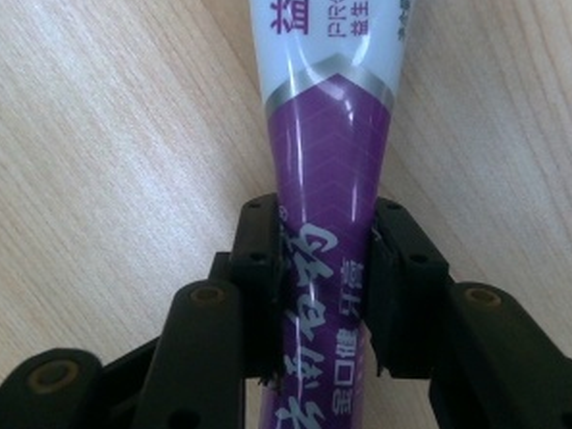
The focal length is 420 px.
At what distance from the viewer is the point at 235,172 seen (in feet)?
0.372

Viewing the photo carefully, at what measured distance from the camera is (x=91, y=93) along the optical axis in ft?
0.353

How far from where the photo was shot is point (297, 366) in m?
0.085

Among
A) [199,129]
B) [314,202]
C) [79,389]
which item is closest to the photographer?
[79,389]

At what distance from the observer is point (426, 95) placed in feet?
0.363

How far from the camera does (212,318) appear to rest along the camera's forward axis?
66mm

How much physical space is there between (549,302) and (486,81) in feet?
0.223

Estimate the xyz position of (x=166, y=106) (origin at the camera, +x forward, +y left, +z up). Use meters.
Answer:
(0.109, 0.031, 0.028)

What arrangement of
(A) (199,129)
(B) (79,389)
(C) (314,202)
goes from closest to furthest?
(B) (79,389) < (C) (314,202) < (A) (199,129)

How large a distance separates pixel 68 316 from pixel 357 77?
0.345 ft

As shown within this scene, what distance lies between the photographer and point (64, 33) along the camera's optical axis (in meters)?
0.104

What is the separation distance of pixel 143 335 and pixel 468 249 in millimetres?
98

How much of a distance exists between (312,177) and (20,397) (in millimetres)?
56

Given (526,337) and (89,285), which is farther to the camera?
(89,285)

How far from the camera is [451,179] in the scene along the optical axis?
0.116 m

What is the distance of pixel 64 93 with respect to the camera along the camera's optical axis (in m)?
0.107

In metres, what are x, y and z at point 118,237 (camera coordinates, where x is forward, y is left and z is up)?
(0.117, 0.047, -0.006)

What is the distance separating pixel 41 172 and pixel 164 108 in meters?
0.038

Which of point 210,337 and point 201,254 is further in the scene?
point 201,254

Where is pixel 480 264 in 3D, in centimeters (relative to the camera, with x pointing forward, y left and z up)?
(12.2, -5.6, -1.4)

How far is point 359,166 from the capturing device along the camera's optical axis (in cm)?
7.8

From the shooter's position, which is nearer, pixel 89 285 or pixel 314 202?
pixel 314 202
